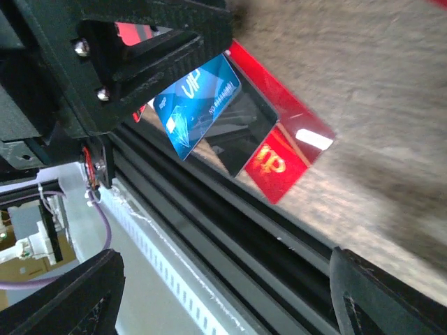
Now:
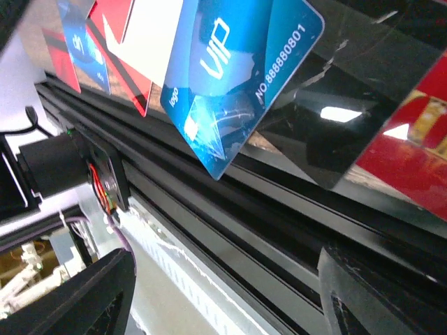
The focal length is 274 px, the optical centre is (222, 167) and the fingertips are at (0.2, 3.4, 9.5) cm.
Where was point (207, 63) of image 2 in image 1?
[185, 88]
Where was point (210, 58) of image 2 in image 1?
[187, 85]
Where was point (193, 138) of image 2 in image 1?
[171, 131]
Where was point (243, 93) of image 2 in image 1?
[202, 109]
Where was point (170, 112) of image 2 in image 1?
[158, 112]
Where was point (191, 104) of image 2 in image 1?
[172, 109]
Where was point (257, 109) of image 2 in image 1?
[209, 120]
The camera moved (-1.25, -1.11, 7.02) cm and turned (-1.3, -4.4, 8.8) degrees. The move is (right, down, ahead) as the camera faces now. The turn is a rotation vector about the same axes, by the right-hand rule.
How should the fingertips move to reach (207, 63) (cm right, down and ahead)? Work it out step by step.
Match in image 1: (185, 88)
Lens distortion: small
With the camera's turn undone = (185, 88) rotated by (1.3, 4.4, -8.8) degrees = (194, 87)
Disparity in y = 87 - 63 = 24 px
Pixels from centre = 87 - 167 = -80 px
Depth = (focal length · move down - pixels from centre · move ahead) / disparity = (274 · (-1.11) - (-80) · 7.02) / 24 = (-304.14 - (-561.6)) / 24 = 257.46 / 24 = 10.7 cm
Right of the camera = (x - centre x) · depth / focal length = (207 - 222) · 10.7 / 274 = -0.6 cm
Down from the camera = (y - centre y) · depth / focal length = (63 - 167) · 10.7 / 274 = -4.1 cm
Offset = (right, down, depth) - fingertips = (-0.6, -4.1, 10.7) - (0.2, 3.4, 9.5) = (-0.8, -7.5, 1.2) cm
Between the fingers? no
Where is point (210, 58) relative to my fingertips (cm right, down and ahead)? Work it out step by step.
Match in image 1: (187, 85)
Lens distortion: small
With the camera's turn undone = (187, 85) rotated by (1.3, 4.4, -8.8) degrees = (195, 84)
Disparity in y = 84 - 58 = 26 px
Pixels from centre = 84 - 167 = -83 px
Depth = (focal length · move down - pixels from centre · move ahead) / disparity = (274 · (-1.11) - (-83) · 7.02) / 26 = (-304.14 - (-582.66)) / 26 = 278.52 / 26 = 10.7 cm
Right of the camera = (x - centre x) · depth / focal length = (210 - 222) · 10.7 / 274 = -0.5 cm
Down from the camera = (y - centre y) · depth / focal length = (58 - 167) · 10.7 / 274 = -4.3 cm
Offset = (right, down, depth) - fingertips = (-0.5, -4.3, 10.7) - (0.2, 3.4, 9.5) = (-0.7, -7.7, 1.2) cm
Between the fingers? no
